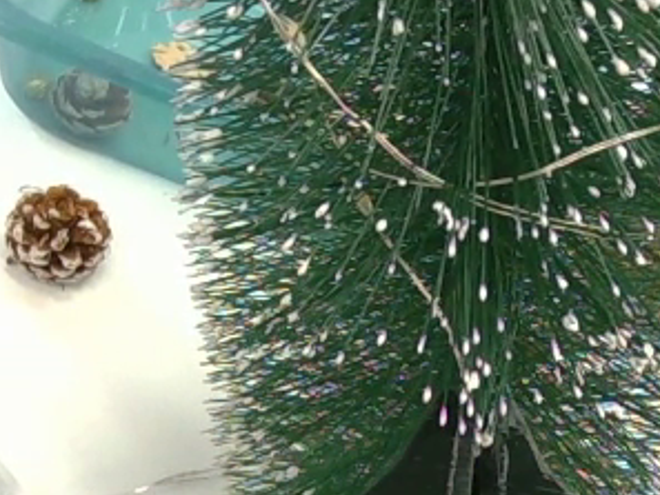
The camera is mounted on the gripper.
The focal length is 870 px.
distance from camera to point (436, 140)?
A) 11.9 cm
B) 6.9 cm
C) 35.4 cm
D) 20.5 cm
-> A) 11.9 cm
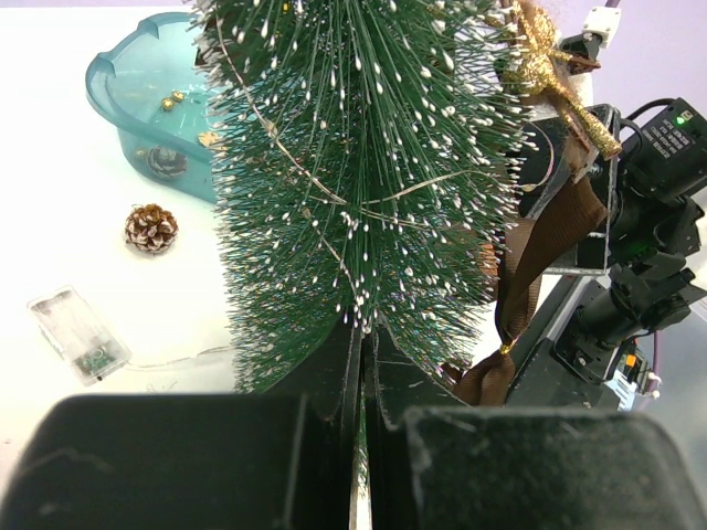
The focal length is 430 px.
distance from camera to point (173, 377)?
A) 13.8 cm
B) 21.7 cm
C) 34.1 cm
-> C) 34.1 cm
